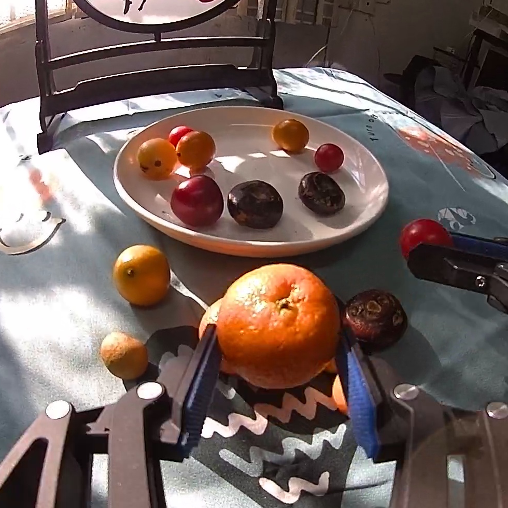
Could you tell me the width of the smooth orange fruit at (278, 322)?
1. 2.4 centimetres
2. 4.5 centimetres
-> 2
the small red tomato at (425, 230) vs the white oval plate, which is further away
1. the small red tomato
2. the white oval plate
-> 2
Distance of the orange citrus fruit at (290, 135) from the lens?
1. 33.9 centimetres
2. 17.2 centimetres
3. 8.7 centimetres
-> 1
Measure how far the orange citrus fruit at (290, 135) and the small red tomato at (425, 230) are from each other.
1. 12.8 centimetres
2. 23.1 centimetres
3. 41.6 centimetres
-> 2
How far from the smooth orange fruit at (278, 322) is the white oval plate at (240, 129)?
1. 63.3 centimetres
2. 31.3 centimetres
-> 2
